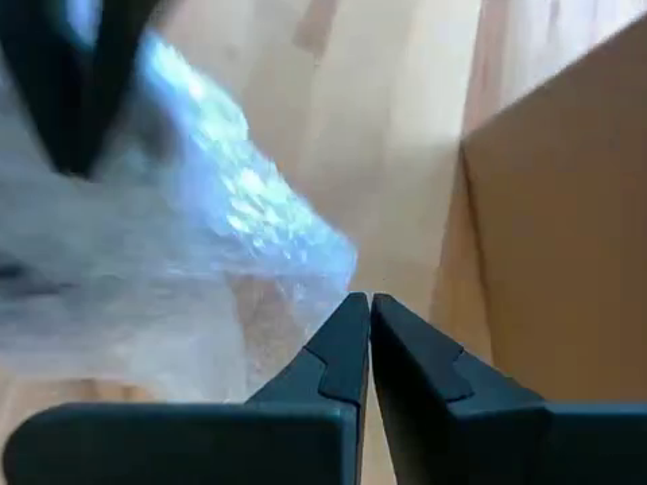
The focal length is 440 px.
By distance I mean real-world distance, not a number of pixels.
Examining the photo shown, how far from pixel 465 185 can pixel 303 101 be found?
9.6 centimetres

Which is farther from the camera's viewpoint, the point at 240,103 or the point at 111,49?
the point at 240,103

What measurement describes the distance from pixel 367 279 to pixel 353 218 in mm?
30

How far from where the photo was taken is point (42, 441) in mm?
34

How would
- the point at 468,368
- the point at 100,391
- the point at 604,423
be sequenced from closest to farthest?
1. the point at 604,423
2. the point at 468,368
3. the point at 100,391

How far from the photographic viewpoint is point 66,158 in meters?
0.100

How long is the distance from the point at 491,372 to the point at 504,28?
0.826ft

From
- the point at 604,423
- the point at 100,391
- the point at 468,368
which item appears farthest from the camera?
the point at 100,391

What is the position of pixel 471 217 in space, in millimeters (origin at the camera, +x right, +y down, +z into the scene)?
(80, -13, 232)

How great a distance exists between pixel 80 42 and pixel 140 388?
138mm

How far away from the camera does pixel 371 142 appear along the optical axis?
0.726 ft

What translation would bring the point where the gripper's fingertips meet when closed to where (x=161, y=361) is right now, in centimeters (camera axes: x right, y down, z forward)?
(-7.9, 2.8, 6.6)

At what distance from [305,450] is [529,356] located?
0.215 m

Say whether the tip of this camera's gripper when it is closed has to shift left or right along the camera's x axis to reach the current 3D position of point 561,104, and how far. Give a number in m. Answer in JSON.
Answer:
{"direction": "right", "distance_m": 0.085}

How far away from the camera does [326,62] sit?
0.220 meters

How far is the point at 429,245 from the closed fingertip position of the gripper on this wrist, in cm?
12.2

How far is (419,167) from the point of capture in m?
0.227

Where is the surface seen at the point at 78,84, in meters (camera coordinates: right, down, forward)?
(-0.047, -0.030, 0.085)

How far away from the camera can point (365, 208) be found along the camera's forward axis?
0.709 ft

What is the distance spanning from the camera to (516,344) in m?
0.222

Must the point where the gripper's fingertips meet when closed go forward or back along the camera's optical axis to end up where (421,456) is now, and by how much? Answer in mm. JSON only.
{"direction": "back", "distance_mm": 43}

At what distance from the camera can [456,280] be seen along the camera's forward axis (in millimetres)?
225

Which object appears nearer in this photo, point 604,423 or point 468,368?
point 604,423

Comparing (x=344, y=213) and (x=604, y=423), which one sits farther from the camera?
(x=344, y=213)

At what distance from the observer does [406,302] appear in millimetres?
217

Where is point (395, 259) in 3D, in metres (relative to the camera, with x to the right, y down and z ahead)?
(0.036, 0.008, 0.218)

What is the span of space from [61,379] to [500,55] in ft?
0.902
